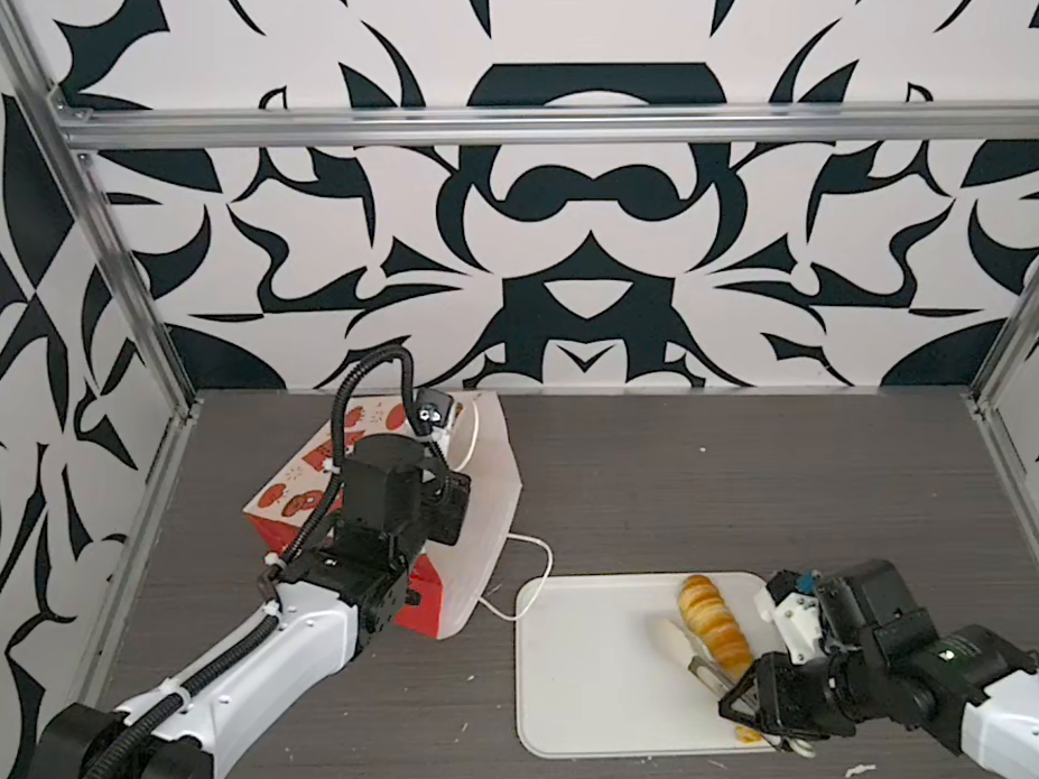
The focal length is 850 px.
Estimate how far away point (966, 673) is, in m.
0.582
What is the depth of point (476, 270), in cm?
112.9
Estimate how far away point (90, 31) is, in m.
0.879
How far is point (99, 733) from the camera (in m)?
0.467
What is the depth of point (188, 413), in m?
1.243
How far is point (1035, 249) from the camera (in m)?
1.092
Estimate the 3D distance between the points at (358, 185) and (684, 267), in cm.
42.7
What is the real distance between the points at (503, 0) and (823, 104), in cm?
37.1
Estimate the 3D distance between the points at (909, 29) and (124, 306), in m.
0.992
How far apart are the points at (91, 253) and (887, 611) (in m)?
1.000
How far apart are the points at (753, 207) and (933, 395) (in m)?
0.422
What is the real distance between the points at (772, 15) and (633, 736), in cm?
76.5
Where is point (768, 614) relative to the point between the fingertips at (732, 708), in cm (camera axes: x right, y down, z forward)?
2.7, -9.5, -2.8
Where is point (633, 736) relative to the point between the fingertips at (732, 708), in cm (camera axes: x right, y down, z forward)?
-8.7, 5.2, 8.3
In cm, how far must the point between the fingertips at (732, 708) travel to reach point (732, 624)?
17.1
